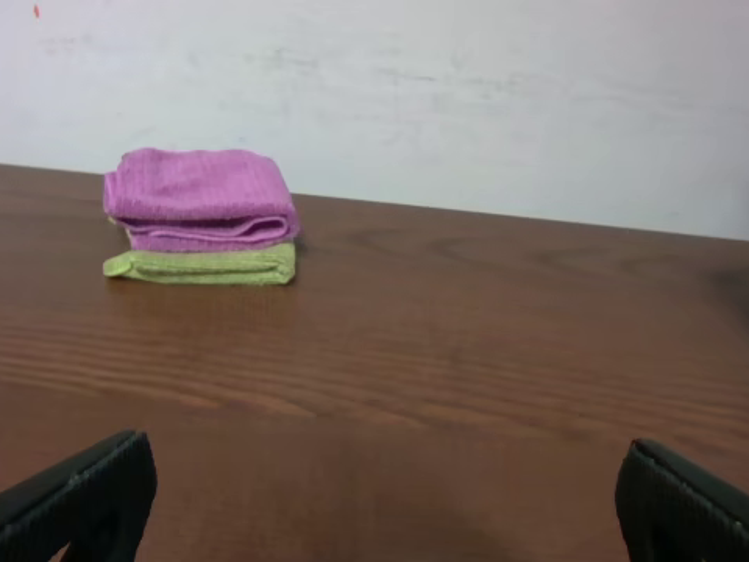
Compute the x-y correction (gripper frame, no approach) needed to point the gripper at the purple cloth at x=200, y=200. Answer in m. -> 0.156 to the left, then 0.055 down
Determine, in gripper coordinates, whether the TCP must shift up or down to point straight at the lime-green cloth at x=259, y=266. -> down
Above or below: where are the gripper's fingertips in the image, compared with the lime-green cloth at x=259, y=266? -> below
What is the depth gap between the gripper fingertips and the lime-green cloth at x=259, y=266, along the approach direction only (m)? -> 0.329
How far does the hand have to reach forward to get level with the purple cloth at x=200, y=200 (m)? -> 0.346
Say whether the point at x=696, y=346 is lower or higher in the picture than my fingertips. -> higher
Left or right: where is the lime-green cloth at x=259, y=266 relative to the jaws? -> left
